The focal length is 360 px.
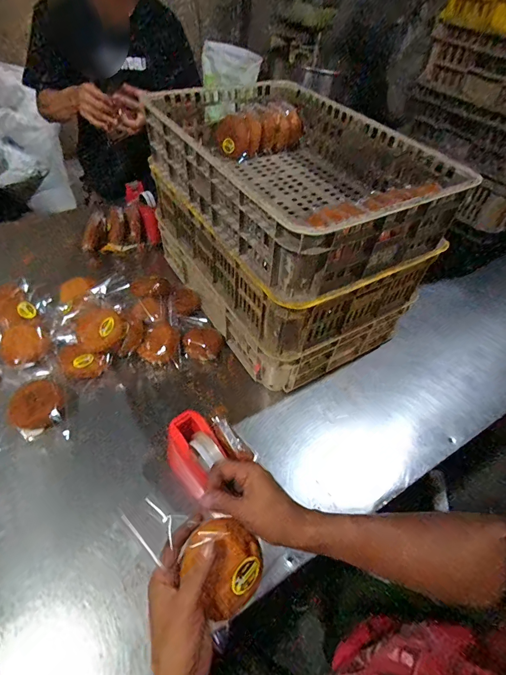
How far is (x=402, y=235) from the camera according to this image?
60.9 centimetres

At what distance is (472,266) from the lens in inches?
40.47

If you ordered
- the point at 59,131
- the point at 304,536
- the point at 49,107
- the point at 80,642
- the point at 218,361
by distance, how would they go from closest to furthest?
1. the point at 304,536
2. the point at 80,642
3. the point at 218,361
4. the point at 49,107
5. the point at 59,131

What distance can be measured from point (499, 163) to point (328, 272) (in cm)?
68.6

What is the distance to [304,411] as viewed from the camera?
0.756 meters

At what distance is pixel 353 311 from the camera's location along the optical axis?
694 millimetres

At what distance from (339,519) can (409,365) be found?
1.769ft

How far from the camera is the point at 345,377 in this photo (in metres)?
0.808

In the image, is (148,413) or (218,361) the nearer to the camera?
(148,413)

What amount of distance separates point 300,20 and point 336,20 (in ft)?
1.103

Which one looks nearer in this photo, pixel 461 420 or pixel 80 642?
pixel 80 642

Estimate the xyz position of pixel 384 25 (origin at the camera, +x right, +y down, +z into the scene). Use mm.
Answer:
(610, -1448, 1680)

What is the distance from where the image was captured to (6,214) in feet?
7.033

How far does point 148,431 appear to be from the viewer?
0.717 metres

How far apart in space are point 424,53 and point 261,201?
2.755 feet

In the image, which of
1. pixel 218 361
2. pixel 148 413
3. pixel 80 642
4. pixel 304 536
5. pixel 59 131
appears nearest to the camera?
pixel 304 536

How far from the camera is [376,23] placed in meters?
1.730

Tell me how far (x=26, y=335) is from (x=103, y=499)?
0.400 metres

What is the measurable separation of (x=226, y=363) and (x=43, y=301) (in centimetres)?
45.9

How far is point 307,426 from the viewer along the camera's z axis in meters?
0.740

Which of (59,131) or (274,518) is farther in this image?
(59,131)

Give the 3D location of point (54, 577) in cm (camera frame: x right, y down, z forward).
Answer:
(-29.5, 35.7, 53.8)

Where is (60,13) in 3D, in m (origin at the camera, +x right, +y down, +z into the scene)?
(-0.559, -0.938, 1.049)
